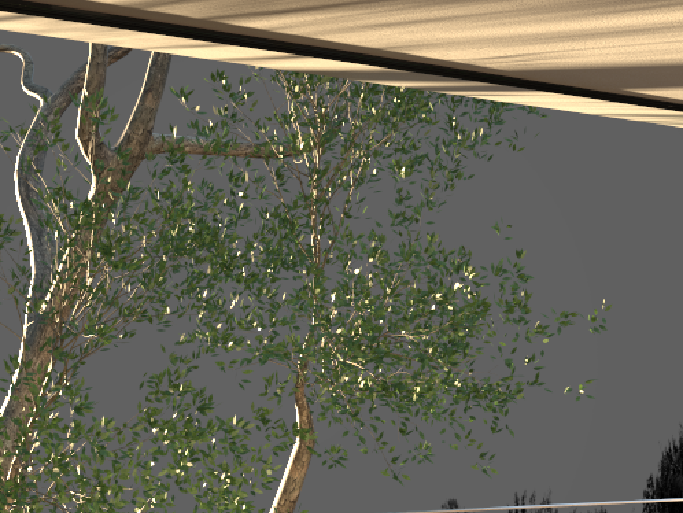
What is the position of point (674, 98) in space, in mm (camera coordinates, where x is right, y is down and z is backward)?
(1329, -631, -4824)

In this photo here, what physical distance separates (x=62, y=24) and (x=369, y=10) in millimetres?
1286

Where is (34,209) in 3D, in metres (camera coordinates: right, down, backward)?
(-3.54, -0.54, -14.33)

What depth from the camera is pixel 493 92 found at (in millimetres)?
5195

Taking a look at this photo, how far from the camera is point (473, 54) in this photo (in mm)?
4165

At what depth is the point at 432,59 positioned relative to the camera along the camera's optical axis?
14.3 feet

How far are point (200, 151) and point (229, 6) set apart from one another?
9419 millimetres

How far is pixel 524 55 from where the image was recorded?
4.11 meters

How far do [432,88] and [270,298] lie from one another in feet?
13.3

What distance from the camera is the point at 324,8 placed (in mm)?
3589

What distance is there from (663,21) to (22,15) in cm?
213

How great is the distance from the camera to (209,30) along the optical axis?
4.11 metres

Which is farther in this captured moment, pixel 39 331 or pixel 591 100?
pixel 39 331

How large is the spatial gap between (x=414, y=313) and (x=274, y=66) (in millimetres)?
3251

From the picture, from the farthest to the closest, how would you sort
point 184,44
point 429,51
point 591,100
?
point 591,100
point 184,44
point 429,51

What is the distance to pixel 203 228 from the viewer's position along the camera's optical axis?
831 cm

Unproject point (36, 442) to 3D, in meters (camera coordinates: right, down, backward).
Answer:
(-2.08, 1.27, -8.32)

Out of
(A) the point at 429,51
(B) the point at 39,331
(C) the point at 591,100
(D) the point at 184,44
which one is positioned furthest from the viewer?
(B) the point at 39,331

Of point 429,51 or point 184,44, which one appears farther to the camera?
point 184,44

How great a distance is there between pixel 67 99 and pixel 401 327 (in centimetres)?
834

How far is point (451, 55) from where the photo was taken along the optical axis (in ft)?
13.9

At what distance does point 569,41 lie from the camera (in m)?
3.79
